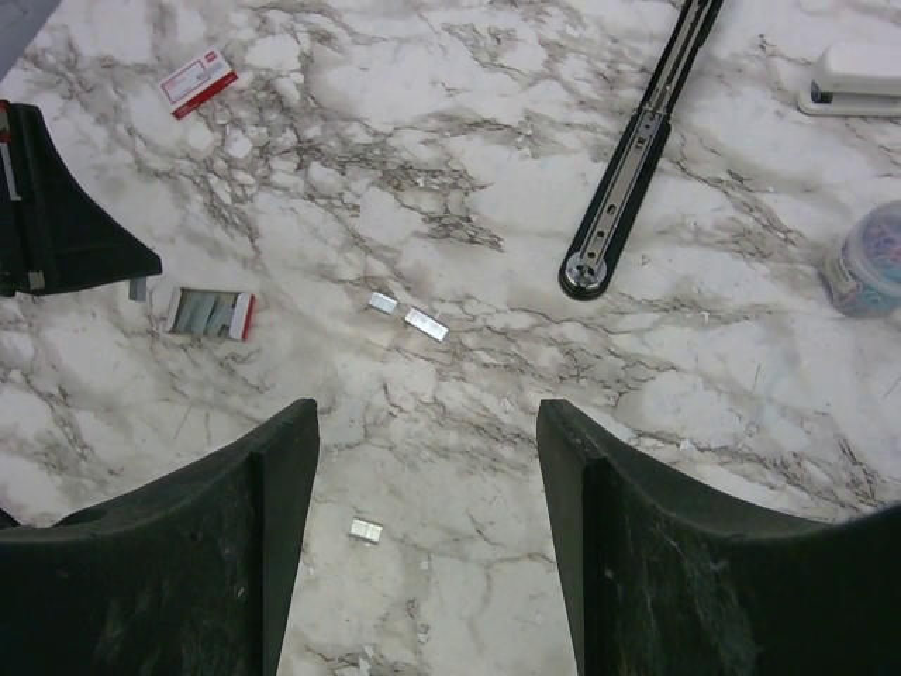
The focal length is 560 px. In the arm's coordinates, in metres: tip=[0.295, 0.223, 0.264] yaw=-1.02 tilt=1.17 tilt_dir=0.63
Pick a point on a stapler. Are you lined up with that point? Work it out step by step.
Stapler: at (855, 83)
Spot straight below the gripper: (502, 465)
Error right in the image: about 0.256 m
Error up in the image: about 0.249 m
Image right, in the arm's axes = (cos(yaw), sin(yaw)) = (cos(-1.02), sin(-1.02)) = (0.523, -0.852)
Image up, in the arm's axes = (-sin(yaw), cos(yaw)) = (0.852, 0.523)
Move = error right * image right + error up * image up = 0.256 * (0.523, -0.852) + 0.249 * (0.852, 0.523) = (0.346, -0.088) m
Goal = tip + move = (0.295, 0.223) + (0.346, -0.088) = (0.641, 0.135) m
Distance to move = sqrt(0.346^2 + (-0.088)^2) = 0.357 m
Lined up (within 0.02 m)? 0.357 >= 0.02, so no
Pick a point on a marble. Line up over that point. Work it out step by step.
Marble: at (411, 151)
Spot straight below the gripper: (502, 465)
Error right in the image: about -0.065 m
Error up in the image: about 0.253 m
Image right, in the arm's axes = (cos(yaw), sin(yaw)) = (cos(-1.02), sin(-1.02)) = (0.523, -0.852)
Image up, in the arm's axes = (-sin(yaw), cos(yaw)) = (0.852, 0.523)
Move = error right * image right + error up * image up = -0.065 * (0.523, -0.852) + 0.253 * (0.852, 0.523) = (0.182, 0.188) m
Goal = tip + move = (0.295, 0.223) + (0.182, 0.188) = (0.477, 0.411) m
Distance to move = sqrt(0.182^2 + 0.188^2) = 0.262 m
Already lined up (within 0.02 m)? 0.262 >= 0.02, so no
